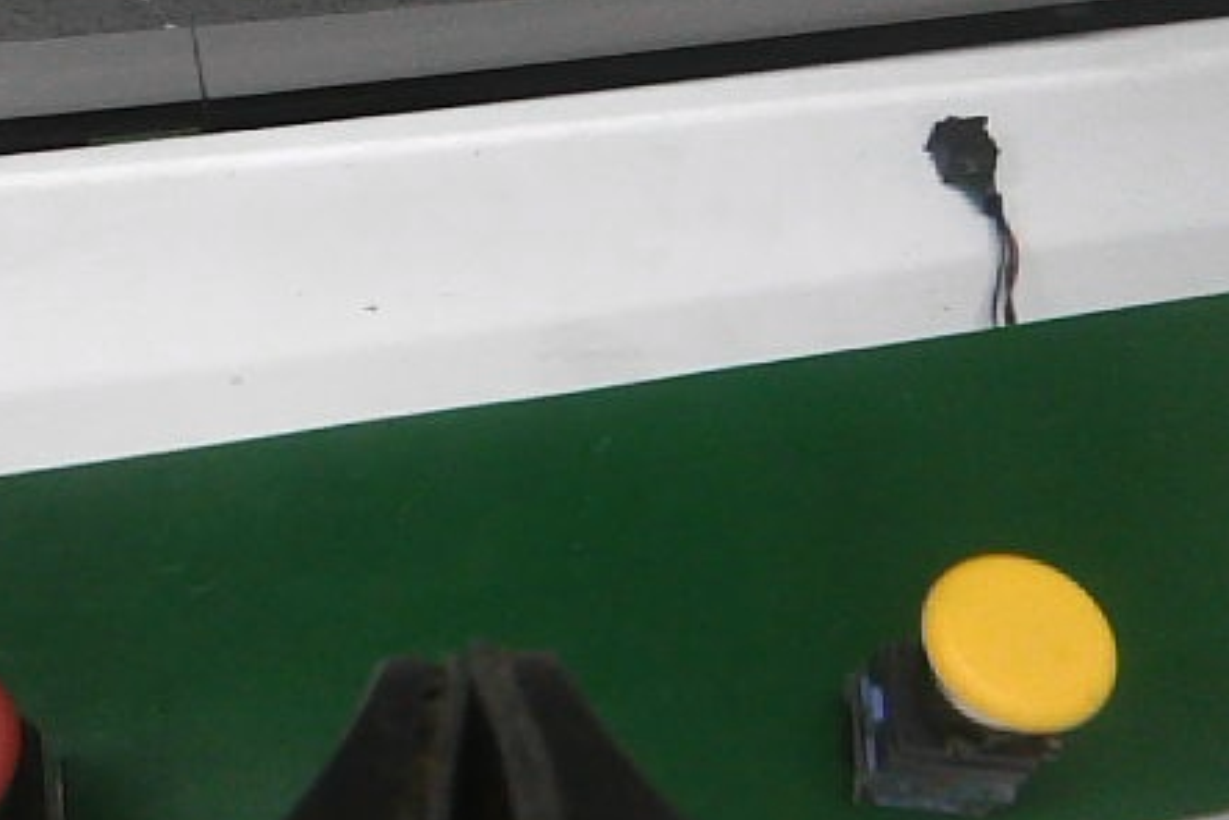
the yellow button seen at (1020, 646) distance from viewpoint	27cm.
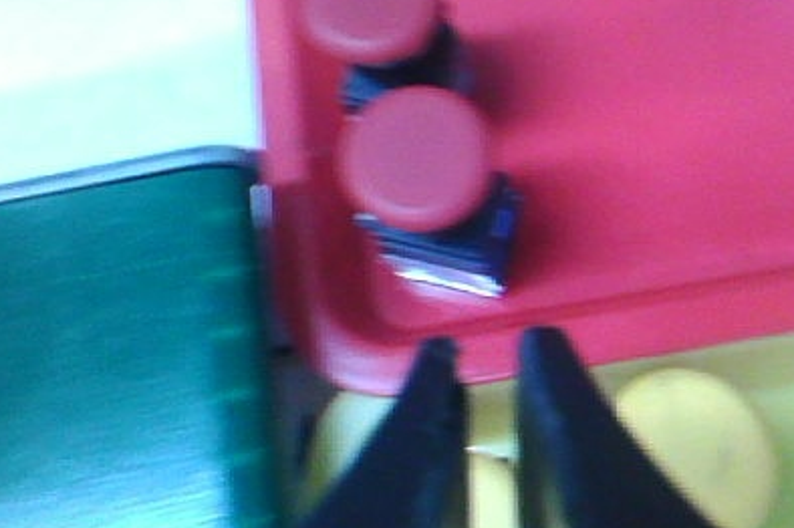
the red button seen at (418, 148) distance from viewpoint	24cm.
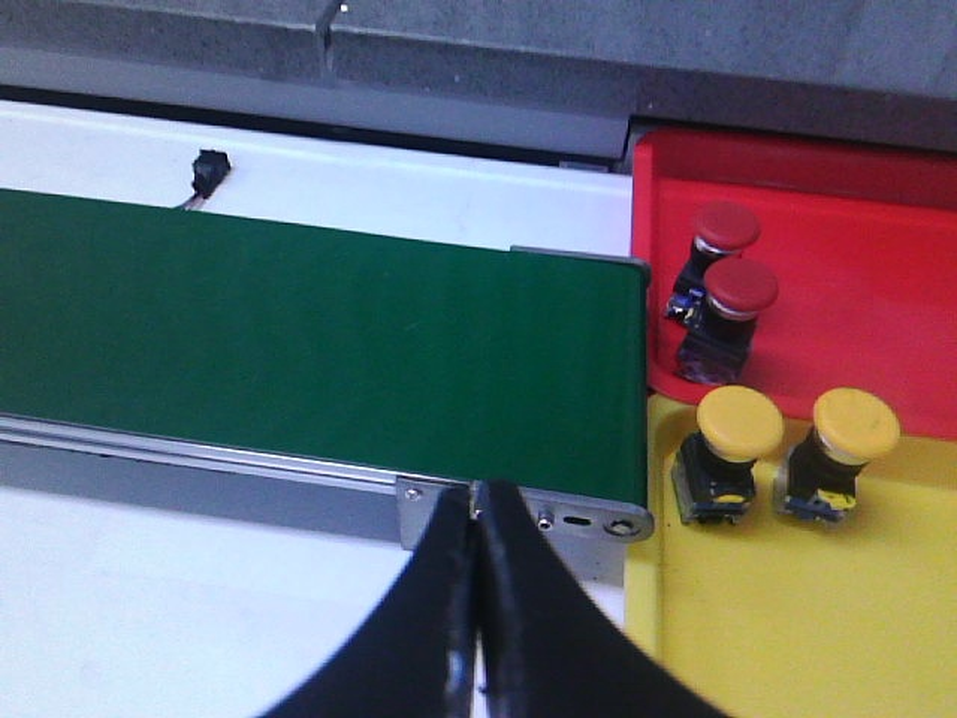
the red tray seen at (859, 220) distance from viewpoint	55cm.
